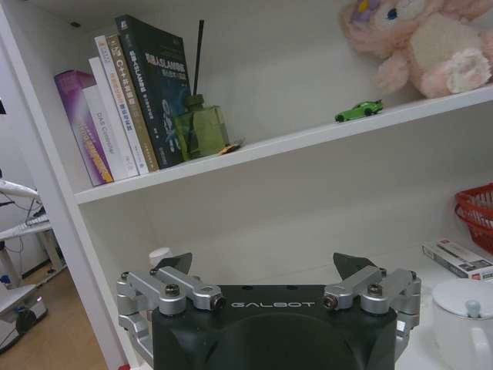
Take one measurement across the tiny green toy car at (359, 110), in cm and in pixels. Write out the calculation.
Actual size ≈ 7.7 cm
Edges: (336, 116), (382, 105)
Size in pixels = √((382 − 336)² + (116 − 105)²) = 47 px
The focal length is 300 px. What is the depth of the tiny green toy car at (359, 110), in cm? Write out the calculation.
Distance = focal length × actual size / size in pixels = 300 × 7.7 / 47 = 49.1 cm
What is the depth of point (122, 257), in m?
0.602
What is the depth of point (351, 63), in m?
0.653
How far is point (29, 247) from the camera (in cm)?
367.5
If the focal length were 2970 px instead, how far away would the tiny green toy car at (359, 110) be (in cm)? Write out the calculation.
Distance = focal length × actual size / size in pixels = 2970 × 7.7 / 47 = 486.6 cm
